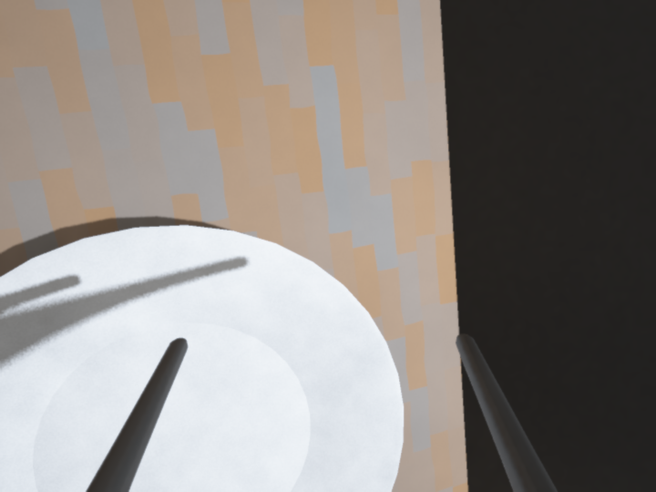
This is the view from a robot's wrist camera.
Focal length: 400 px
> Could you figure out which of the plate at pixel x=239, y=385 and the point at x=68, y=43 is farther away?
The plate at pixel x=239, y=385
> Range to the point at x=634, y=251, in inches?
About 15.7 inches
> Which sits in front relative to the camera, the point at x=487, y=264 or the point at x=191, y=182?
The point at x=191, y=182
> How far into the scene is the point at x=398, y=194, counting from the camera, in inches?
About 8.7 inches
> Not the pixel distance, the real one: how far is the plate at pixel x=239, y=385 from the point at x=634, y=251, in inches?
About 16.0 inches
> distance from the point at x=398, y=194 to the point at x=148, y=207, in inches?
About 5.0 inches
